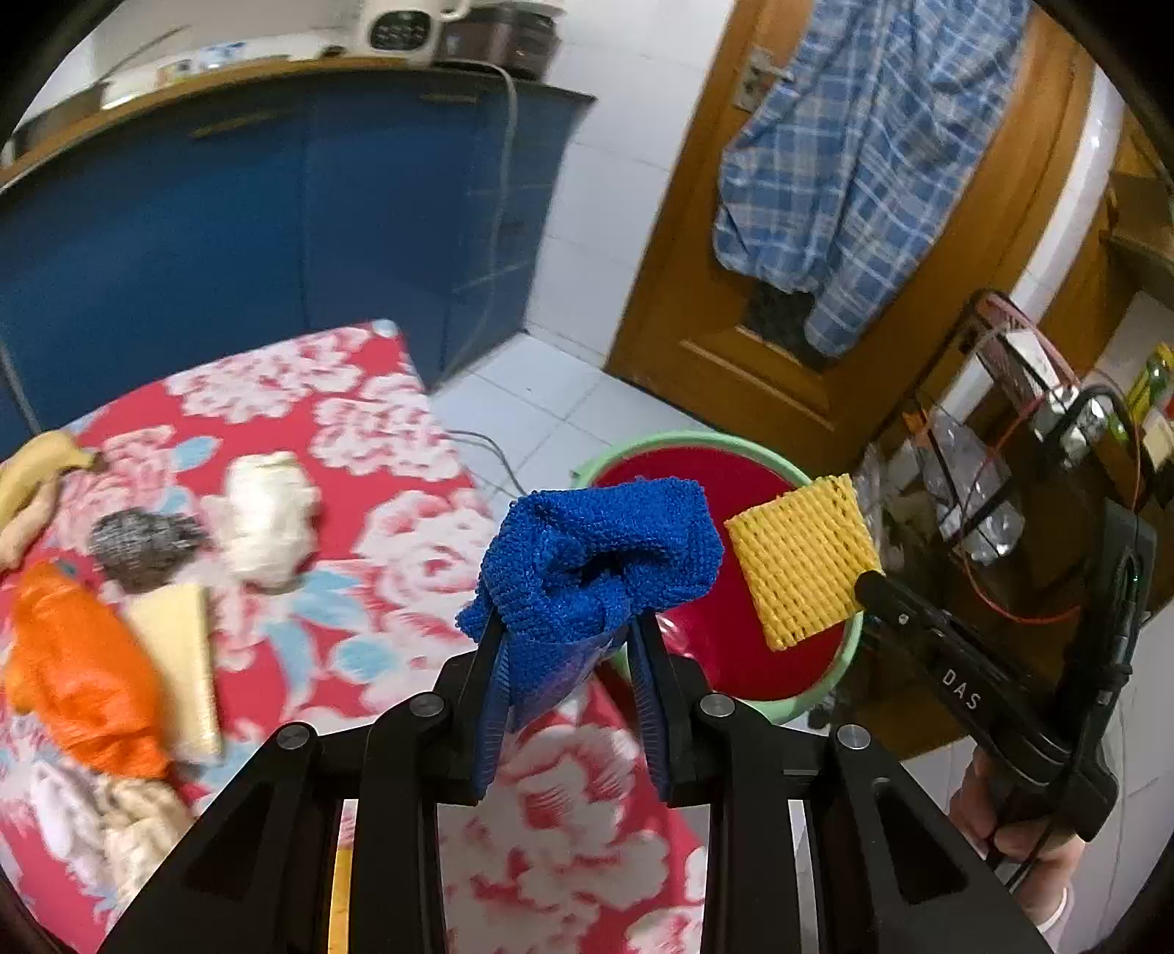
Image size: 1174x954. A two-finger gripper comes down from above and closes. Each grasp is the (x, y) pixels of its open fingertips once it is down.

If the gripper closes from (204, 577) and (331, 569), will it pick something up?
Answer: No

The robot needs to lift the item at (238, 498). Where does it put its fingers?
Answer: [[209, 520], [339, 539]]

